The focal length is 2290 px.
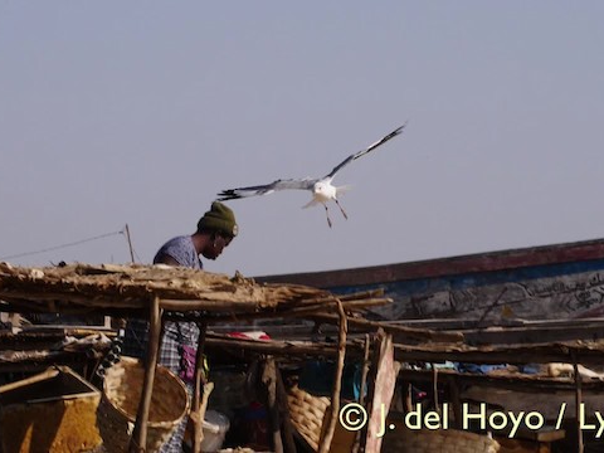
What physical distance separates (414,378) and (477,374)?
0.60 meters

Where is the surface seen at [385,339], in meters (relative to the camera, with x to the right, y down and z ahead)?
(0.51, 0.69, 14.02)

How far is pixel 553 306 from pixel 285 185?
6107 millimetres

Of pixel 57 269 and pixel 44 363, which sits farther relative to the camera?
pixel 44 363

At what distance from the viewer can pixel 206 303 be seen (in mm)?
12372

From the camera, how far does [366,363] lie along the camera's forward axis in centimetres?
1444

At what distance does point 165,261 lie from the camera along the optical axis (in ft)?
50.3

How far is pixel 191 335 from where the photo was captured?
15784 millimetres

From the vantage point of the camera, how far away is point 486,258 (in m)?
29.8

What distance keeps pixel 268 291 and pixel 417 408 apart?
5.32m

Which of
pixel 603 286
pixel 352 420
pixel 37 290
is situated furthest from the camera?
pixel 603 286

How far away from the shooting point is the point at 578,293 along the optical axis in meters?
28.8

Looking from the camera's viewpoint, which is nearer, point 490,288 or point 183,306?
point 183,306

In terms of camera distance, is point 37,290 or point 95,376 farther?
point 95,376

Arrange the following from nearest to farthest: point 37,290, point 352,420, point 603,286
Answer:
point 37,290
point 352,420
point 603,286

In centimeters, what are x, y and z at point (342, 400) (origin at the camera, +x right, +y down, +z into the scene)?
(32, 136, 1792)

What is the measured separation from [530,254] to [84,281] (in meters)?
17.9

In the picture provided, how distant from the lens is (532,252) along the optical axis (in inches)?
1151

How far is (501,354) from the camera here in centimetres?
1461

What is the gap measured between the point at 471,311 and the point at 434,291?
0.85m

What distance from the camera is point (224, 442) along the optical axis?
60.8ft

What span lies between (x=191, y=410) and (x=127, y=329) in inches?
28.6

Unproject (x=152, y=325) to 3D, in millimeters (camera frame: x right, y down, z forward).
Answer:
(-783, 519, 12034)
